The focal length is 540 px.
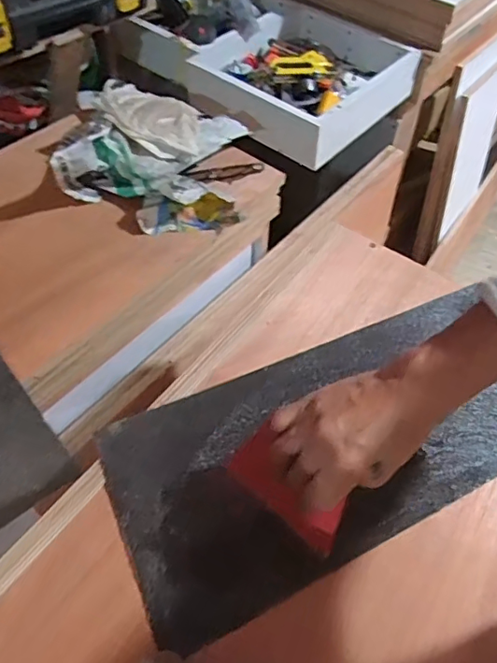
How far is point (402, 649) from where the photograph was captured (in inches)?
16.51

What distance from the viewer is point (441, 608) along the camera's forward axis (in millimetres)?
433

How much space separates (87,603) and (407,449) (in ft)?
0.919

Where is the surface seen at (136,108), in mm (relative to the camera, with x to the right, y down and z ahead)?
(-184, -374, 892)

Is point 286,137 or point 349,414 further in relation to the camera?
point 286,137

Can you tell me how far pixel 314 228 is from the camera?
1129 mm

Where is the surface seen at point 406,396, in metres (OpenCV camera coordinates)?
(0.118, 0.047, 0.394)

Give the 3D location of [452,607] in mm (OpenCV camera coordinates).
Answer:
(164, 218, 434)

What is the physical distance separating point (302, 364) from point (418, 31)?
99.3 centimetres

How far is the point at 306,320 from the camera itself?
61.5 cm

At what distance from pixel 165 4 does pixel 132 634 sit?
4.166 feet

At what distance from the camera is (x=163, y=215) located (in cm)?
84.3

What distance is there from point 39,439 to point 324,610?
0.375 m

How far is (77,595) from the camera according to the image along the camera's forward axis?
0.464m

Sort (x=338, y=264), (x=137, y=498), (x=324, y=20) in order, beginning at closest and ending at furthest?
1. (x=137, y=498)
2. (x=338, y=264)
3. (x=324, y=20)

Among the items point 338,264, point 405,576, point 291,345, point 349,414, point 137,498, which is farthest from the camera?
point 338,264

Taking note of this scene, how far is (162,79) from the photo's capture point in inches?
51.02

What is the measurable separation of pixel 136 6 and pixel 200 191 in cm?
44.3

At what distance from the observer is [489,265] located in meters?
1.827

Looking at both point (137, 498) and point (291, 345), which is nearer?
point (137, 498)

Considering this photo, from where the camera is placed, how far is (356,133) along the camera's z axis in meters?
1.032

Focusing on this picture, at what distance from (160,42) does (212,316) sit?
0.666 meters

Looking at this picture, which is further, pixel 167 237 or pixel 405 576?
pixel 167 237
